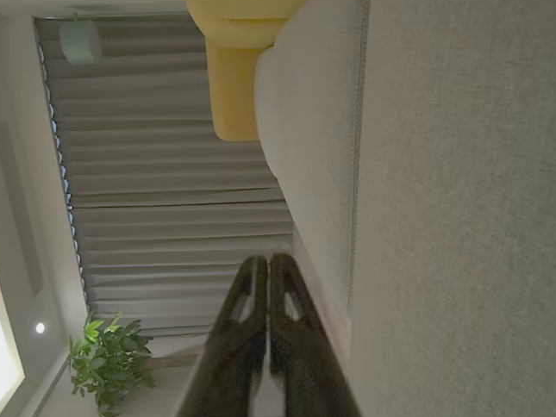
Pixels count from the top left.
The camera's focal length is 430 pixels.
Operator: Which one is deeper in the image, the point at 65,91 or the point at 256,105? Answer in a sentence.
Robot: Between the point at 256,105 and the point at 65,91, the object deeper in the scene is the point at 65,91.
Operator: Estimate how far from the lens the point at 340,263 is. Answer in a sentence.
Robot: From where the picture was taken, the point at 340,263 is about 66 cm away.
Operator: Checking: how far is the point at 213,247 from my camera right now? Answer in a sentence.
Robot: Judging by eye, the point at 213,247 is 407 cm from the camera.
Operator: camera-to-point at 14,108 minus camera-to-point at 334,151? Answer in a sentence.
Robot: Behind the point at 334,151, at a greater camera distance, sits the point at 14,108, by 292 cm.
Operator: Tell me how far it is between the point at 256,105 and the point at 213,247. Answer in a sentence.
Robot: Between the point at 256,105 and the point at 213,247, the distance is 176 cm.
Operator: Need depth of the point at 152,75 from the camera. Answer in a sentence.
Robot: The point at 152,75 sits 362 cm from the camera.
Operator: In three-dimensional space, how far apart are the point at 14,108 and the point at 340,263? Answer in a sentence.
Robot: The Euclidean distance from the point at 14,108 to the point at 340,263 measures 382 cm.
